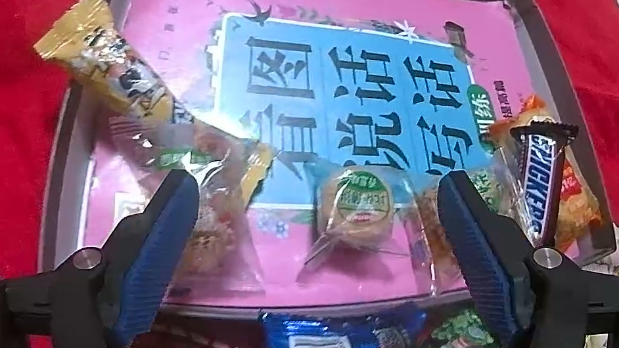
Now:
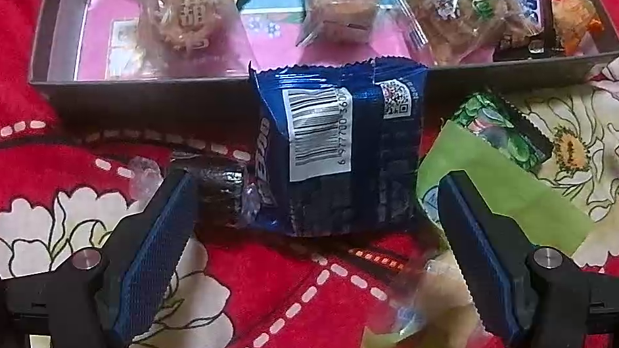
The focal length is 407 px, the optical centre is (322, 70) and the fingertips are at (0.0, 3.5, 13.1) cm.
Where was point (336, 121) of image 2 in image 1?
out of view
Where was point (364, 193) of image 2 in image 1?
out of view
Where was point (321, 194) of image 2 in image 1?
out of view
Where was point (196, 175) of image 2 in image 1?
out of view
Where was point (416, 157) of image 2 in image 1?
out of view
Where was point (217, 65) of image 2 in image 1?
[226, 292]
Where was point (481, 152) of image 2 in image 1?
out of view
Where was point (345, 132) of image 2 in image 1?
out of view
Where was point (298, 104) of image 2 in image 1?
out of view
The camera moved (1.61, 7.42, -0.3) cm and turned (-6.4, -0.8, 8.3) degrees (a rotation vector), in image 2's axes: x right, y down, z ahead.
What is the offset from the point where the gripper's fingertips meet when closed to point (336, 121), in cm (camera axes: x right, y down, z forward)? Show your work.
In image 1: out of view, so can't triangulate
Depth ≈ 12.8 cm
Right of the camera = (x − centre x) × depth / focal length = (336 − 322) × 12.8 / 407 = 0.4 cm
Down from the camera = (y − centre y) × depth / focal length = (121 − 70) × 12.8 / 407 = 1.6 cm
Offset = (right, down, depth) − fingertips = (0.4, 1.6, 12.8) − (0.0, 3.5, 13.1) = (0.4, -1.9, -0.3) cm
Between the fingers? no
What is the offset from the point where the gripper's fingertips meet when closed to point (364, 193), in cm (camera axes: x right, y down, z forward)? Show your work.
In image 1: out of view, so can't triangulate
Depth ≈ 13.7 cm
Right of the camera ≈ 1.5 cm
Down from the camera ≈ 4.3 cm
Offset = (right, down, depth) − fingertips = (1.5, 4.3, 13.7) − (0.0, 3.5, 13.1) = (1.5, 0.8, 0.6) cm
Between the fingers? yes
